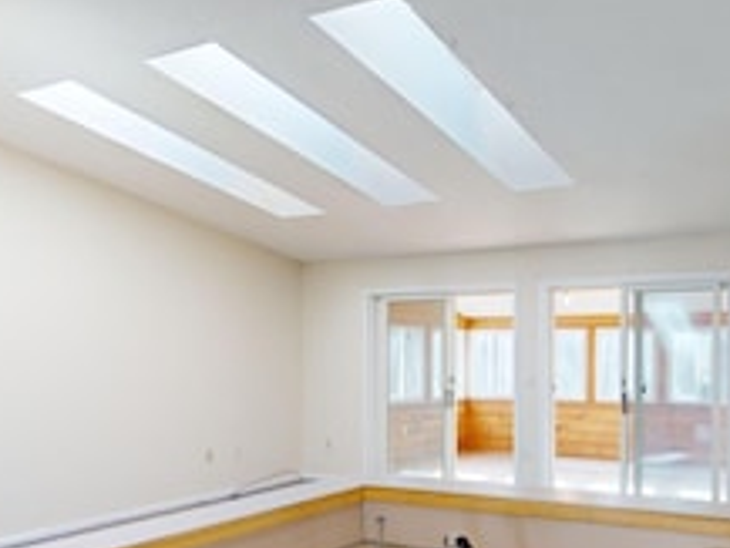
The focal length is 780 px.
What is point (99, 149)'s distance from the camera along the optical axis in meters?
5.68

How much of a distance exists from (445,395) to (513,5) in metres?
4.63

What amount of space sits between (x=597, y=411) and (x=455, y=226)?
2.73m

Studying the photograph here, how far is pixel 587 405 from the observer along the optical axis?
7.36 metres

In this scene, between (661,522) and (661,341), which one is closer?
(661,522)

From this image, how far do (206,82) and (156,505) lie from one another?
350 cm

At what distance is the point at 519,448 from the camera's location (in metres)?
6.03

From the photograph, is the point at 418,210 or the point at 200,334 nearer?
the point at 418,210

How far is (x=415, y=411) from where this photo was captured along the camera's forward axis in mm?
7089

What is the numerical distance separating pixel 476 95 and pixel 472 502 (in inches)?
111

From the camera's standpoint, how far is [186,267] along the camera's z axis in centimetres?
683

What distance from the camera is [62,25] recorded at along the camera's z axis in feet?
12.7

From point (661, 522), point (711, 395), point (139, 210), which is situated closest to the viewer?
point (661, 522)

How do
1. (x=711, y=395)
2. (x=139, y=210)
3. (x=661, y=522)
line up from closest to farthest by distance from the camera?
(x=661, y=522) < (x=711, y=395) < (x=139, y=210)

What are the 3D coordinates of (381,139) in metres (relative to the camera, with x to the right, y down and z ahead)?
(0.17, -0.70, 4.45)

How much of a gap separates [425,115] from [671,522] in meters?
2.85

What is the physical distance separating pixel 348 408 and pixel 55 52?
3962 mm

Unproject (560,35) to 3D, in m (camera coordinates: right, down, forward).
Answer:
(0.78, -0.91, 3.02)

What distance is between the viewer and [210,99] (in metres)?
4.44

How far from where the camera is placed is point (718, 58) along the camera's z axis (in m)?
2.91

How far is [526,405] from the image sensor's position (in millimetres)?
6054

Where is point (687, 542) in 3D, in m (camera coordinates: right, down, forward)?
(0.71, 0.60, 1.56)

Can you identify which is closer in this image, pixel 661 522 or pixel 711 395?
pixel 661 522
